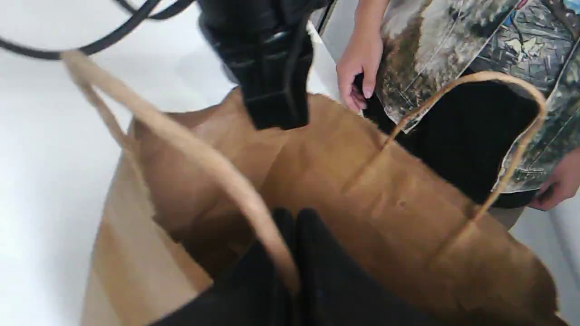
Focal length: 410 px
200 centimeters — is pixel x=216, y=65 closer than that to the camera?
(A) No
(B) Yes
(B)
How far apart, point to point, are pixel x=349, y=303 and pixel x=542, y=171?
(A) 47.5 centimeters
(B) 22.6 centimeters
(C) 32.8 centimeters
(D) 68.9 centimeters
(D)
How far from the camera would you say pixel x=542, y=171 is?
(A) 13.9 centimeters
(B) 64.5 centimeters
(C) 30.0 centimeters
(B)
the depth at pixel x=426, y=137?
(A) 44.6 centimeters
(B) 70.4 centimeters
(B)
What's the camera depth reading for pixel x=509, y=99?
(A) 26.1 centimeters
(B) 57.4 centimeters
(B)
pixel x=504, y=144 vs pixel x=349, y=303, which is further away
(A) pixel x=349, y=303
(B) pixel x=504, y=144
(B)
